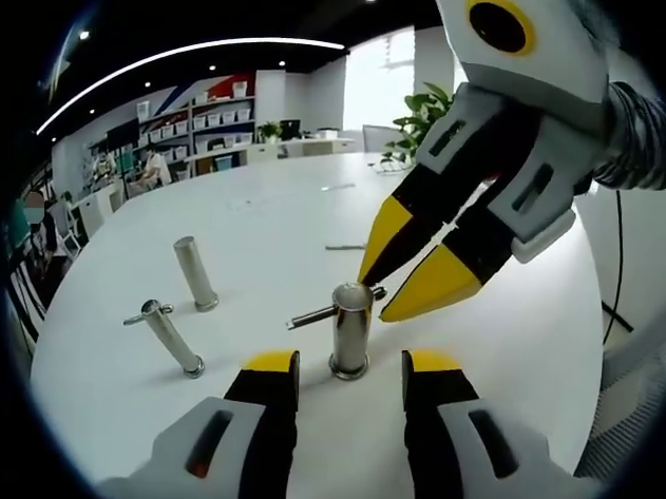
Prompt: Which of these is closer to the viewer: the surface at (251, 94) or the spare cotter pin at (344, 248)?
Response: The spare cotter pin at (344, 248) is the nearer one.

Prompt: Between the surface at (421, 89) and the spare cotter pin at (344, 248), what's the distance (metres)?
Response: It's about 3.09 metres.

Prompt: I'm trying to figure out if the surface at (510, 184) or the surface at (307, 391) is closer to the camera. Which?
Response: The surface at (510, 184) is nearer.

